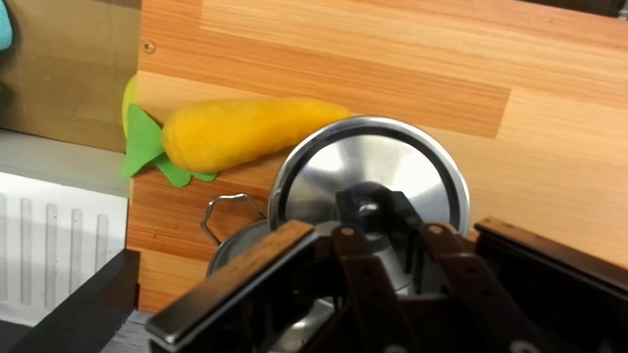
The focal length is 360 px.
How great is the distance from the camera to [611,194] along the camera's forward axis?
0.23 m

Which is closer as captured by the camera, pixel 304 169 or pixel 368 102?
pixel 304 169

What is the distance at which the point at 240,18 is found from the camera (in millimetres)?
217

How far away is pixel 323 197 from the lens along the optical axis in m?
0.18

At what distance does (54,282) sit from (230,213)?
0.470 ft

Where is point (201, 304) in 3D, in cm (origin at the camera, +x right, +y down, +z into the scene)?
(-2.7, 3.1, 8.9)

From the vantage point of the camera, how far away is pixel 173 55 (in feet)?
0.73

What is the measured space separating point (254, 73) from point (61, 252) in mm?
188

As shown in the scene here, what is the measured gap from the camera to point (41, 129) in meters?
0.34

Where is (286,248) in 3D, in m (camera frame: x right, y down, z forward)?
(-0.009, 0.023, 0.114)

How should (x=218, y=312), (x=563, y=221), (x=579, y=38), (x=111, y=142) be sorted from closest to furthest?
(x=218, y=312)
(x=579, y=38)
(x=563, y=221)
(x=111, y=142)

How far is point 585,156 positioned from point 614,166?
0.063 ft

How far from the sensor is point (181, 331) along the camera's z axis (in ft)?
0.26

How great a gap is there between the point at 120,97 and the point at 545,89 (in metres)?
0.34

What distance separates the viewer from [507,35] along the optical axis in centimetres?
21.0

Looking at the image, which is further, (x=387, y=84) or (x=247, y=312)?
(x=387, y=84)

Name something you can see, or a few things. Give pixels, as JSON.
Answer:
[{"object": "pot", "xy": [240, 245]}]

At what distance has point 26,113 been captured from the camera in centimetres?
33.7
